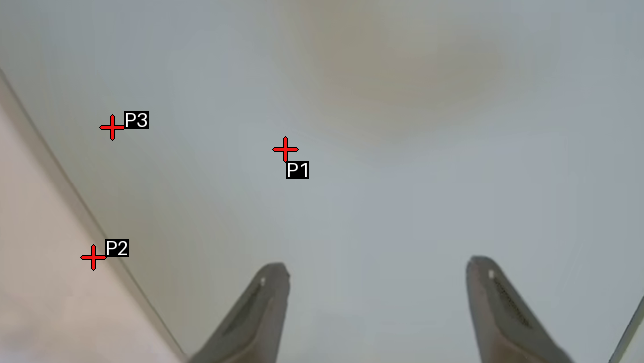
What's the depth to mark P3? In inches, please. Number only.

9.9

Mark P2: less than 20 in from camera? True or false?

True.

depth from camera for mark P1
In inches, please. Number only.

10.2

